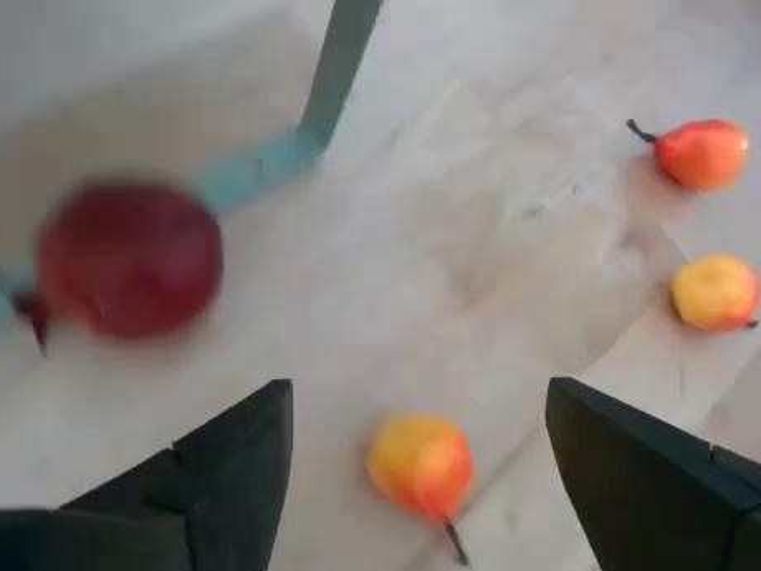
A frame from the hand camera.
Input: Identify whichever of the orange fruit at column 421, row 467 and the red ball at column 129, row 260 lies farther from the camera.
Output: The orange fruit
Input: Would a 0.08 m slot accommodate the orange fruit at column 421, row 467 widthwise? Yes or no?
Output: Yes
